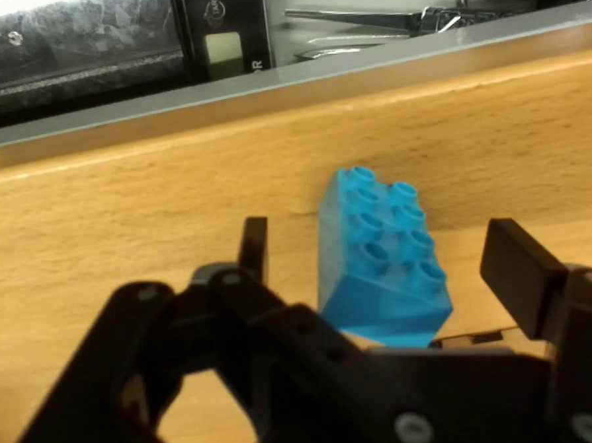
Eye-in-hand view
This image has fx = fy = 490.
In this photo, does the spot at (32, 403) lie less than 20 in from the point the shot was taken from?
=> yep
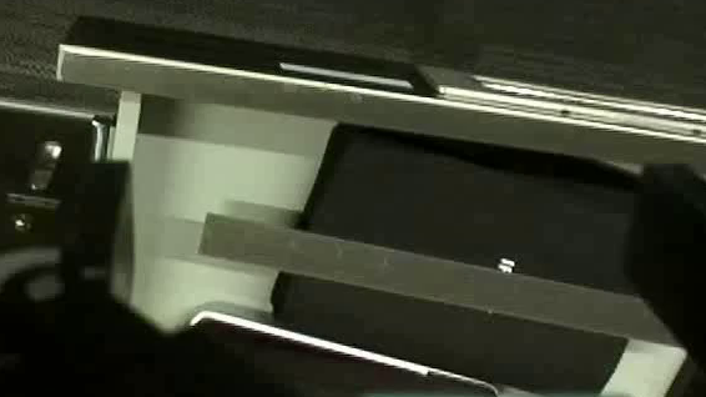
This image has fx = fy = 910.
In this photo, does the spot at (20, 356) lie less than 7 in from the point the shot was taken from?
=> yep
